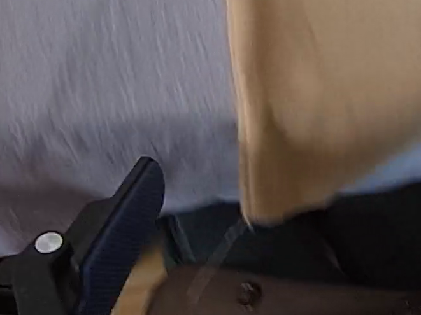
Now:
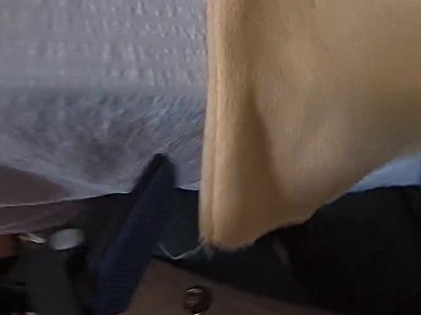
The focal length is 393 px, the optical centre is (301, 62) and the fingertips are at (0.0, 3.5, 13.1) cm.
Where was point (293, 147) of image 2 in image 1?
[306, 149]
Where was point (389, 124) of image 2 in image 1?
[398, 125]
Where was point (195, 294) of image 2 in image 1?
[247, 289]
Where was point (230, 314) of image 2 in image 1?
[278, 303]
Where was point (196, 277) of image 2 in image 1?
[247, 276]
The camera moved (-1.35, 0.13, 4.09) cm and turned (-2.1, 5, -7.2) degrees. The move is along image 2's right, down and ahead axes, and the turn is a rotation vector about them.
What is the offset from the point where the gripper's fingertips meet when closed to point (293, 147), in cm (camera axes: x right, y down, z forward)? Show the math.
Match in image 1: (306, 149)
Lens distortion: small
Corrected for the turn = (306, 149) rotated by (2.1, -5, 7.2) degrees = (262, 132)
Shift in x = 262 − 293 = -31 px
Pixels from centre = 262 − 301 = -39 px
Depth = (focal length × move right − pixels from centre × move ahead) / shift = (393 × (-1.35) − (-39) × 4.09) / (-31) = (-530.55 − (-159.51)) / (-31) = -371.04 / (-31) = 12.0 cm
Right of the camera = (x − centre x) × depth / focal length = (293 − 301) × 12.0 / 393 = -0.2 cm
Down from the camera = (y − centre y) × depth / focal length = (147 − 62) × 12.0 / 393 = 2.6 cm
Offset = (right, down, depth) − fingertips = (-0.2, 2.6, 12.0) − (0.0, 3.5, 13.1) = (-0.2, -0.9, -1.1) cm
Would closing now pinch that exact spot? maybe
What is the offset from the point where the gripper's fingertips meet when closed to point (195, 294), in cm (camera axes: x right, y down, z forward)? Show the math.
Match in image 1: (247, 289)
Lens distortion: too large to triangulate
Estimated depth ≈ 21.9 cm
Right of the camera ≈ -6.9 cm
Down from the camera ≈ 15.3 cm
Offset = (right, down, depth) − fingertips = (-6.9, 15.3, 21.9) − (0.0, 3.5, 13.1) = (-6.9, 11.8, 8.8) cm
Would closing now pinch that exact spot? no
